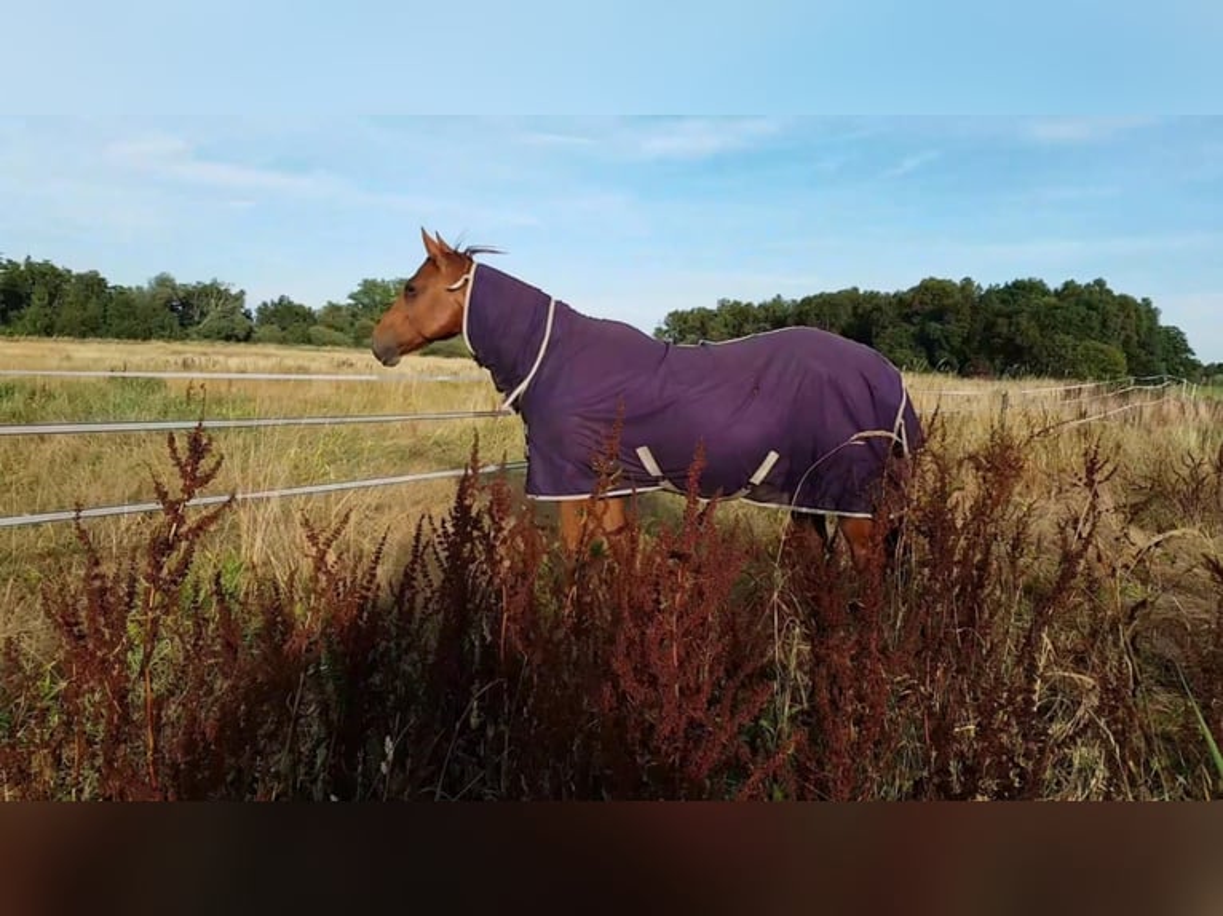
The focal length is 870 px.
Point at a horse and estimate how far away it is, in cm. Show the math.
Location: (668, 401)
Edge pixels: (380, 319), (902, 463)
Apparent size = sqrt((902 - 380)^2 + (463 - 319)^2) = 541 px
Physical size: about 218.0 cm
Depth = focal length * physical size / apparent size = 870 * 218.0 / 541 = 350.6 cm
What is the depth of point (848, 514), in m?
3.47
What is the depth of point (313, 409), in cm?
274.5
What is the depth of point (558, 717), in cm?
255.7
